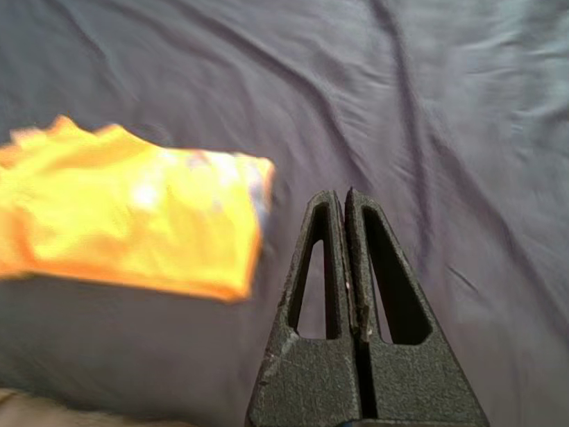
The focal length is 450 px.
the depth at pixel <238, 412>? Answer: 39.6cm from the camera.
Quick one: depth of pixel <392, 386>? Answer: Roughly 7.5cm from the viewpoint.
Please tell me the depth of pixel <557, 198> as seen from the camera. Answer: 46.7cm.
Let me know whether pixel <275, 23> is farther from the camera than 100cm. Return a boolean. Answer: False
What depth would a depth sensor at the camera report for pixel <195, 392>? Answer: About 40.3cm.
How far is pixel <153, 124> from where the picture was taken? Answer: Approximately 54.8cm.
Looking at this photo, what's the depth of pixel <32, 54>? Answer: It's about 59.9cm away.
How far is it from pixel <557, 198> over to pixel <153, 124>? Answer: The distance is about 46.7cm.
